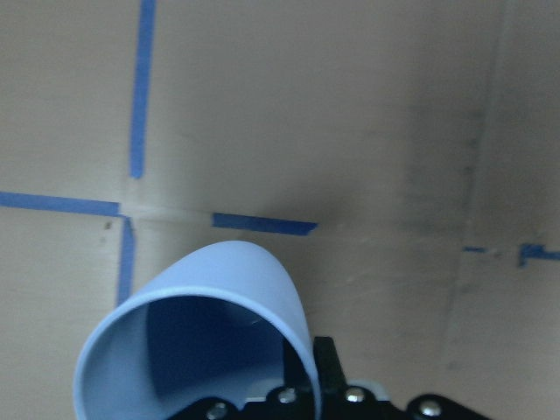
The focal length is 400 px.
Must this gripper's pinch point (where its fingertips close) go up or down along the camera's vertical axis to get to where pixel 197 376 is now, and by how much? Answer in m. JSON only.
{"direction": "down", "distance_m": 0.021}

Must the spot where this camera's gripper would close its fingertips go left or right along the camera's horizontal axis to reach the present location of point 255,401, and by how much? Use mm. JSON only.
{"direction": "left", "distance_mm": 20}

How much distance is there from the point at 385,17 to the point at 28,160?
259 millimetres

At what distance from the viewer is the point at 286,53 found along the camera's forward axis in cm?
27.0

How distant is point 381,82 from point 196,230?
163mm

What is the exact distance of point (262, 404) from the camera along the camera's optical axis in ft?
0.360

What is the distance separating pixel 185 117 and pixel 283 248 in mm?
112

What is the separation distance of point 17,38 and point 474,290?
35.9 centimetres

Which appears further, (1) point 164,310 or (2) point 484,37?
(2) point 484,37

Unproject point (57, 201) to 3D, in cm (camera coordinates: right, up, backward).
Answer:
(-15.6, 0.5, -27.8)

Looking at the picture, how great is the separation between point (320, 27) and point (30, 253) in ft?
0.828

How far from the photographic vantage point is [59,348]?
29.1 cm

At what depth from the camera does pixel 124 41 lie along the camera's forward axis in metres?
0.266

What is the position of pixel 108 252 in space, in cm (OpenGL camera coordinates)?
(-12.3, -3.0, -28.4)

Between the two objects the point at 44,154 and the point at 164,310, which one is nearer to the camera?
the point at 164,310

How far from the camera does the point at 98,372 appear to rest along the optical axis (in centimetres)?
14.4

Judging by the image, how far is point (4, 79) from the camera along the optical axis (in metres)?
0.267

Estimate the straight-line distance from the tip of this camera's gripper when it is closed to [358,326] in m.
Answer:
0.145

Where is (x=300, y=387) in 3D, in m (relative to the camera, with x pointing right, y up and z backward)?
(0.005, -0.056, -0.128)

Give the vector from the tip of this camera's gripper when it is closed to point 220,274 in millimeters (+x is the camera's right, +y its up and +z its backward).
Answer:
(-36, 33, 5)

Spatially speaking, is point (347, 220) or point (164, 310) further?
point (347, 220)

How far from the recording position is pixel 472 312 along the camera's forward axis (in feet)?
0.976

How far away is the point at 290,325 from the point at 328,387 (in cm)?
2.3

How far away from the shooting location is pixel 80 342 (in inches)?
11.49

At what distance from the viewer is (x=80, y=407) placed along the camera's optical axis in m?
0.134
